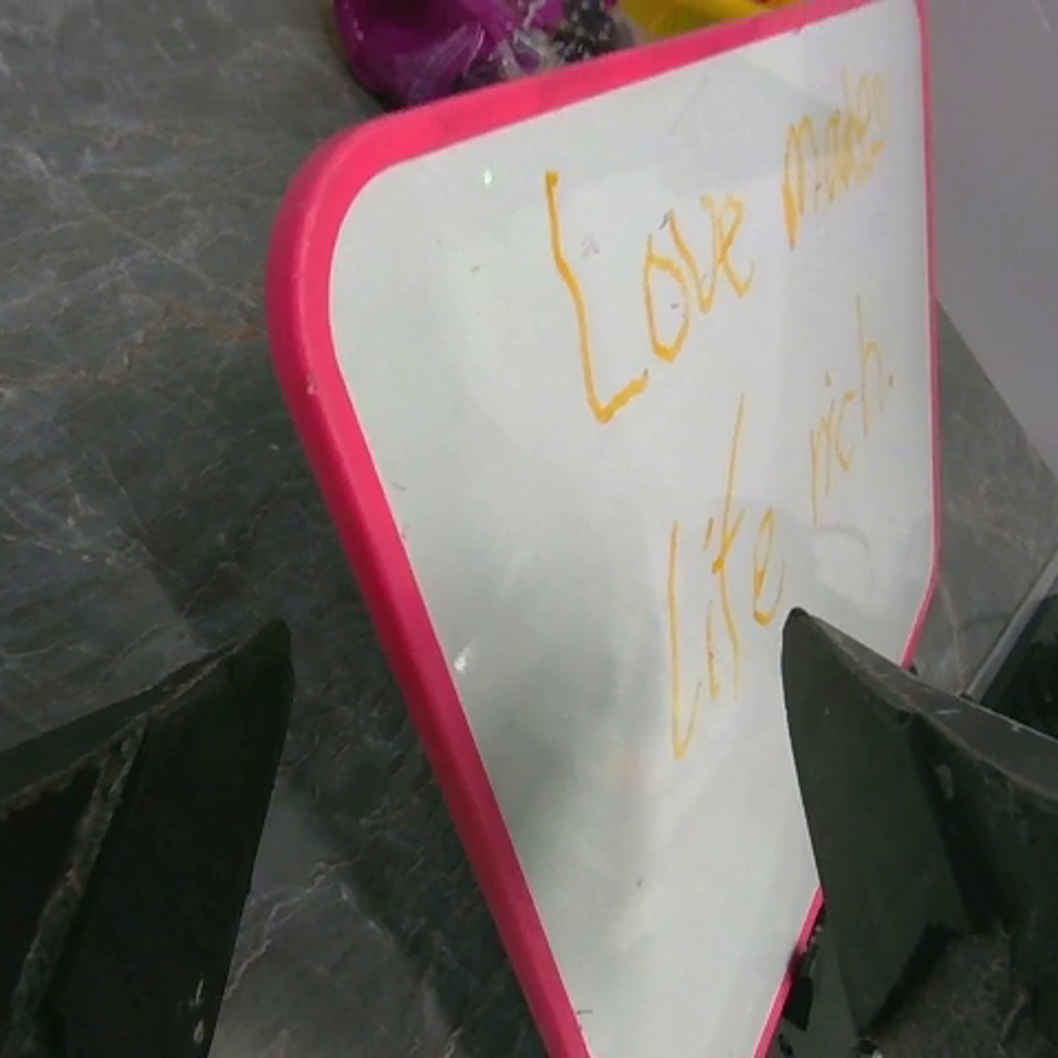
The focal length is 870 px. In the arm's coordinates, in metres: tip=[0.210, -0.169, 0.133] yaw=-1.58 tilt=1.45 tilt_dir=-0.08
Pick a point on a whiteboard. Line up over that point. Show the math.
Whiteboard: pixel (556, 664)
Where the gripper would land: (533, 643)
Gap right in the image ~ 0.005 m
Gap up in the image ~ -0.003 m
Image right, in the arm's axes = (cos(yaw), sin(yaw)) = (cos(-1.58), sin(-1.58)) = (-0.009, -1.000)
Image up, in the arm's axes = (-sin(yaw), cos(yaw)) = (1.000, -0.009)
Move = gap right * image right + gap up * image up = 0.005 * (-0.009, -1.000) + (-0.003) * (1.000, -0.009) = (-0.003, -0.005) m
New position = tip + move = (0.210, -0.169) + (-0.003, -0.005) = (0.207, -0.174) m
Length of the move = sqrt((-0.003)**2 + (-0.005)**2) = 0.006 m
Lined up before moving (within 0.02 m)? 0.006 < 0.02, so yes
